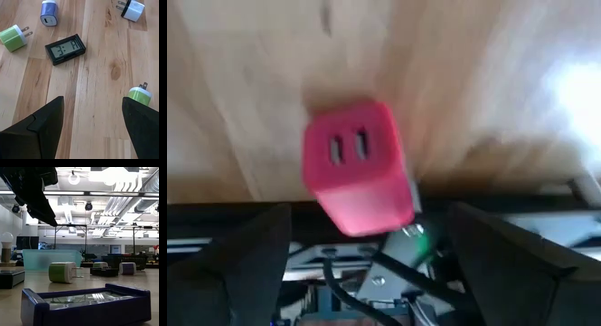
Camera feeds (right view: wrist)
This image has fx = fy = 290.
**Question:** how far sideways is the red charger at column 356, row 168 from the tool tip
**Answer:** 8 millimeters left

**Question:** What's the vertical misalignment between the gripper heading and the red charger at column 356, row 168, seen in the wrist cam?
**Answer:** 19 millimeters up

